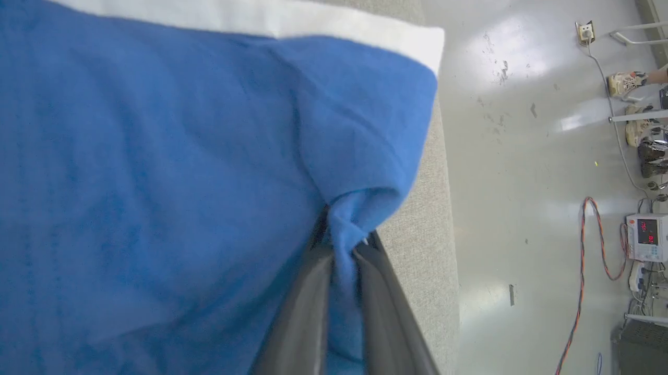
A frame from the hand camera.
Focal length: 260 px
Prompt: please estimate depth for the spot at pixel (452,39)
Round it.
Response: roughly 73 cm

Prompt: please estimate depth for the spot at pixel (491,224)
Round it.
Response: roughly 73 cm

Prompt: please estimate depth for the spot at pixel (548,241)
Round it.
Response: roughly 84 cm

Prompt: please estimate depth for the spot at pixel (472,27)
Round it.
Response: roughly 77 cm

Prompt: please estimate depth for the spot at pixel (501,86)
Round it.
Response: roughly 81 cm

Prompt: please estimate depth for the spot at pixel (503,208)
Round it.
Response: roughly 76 cm

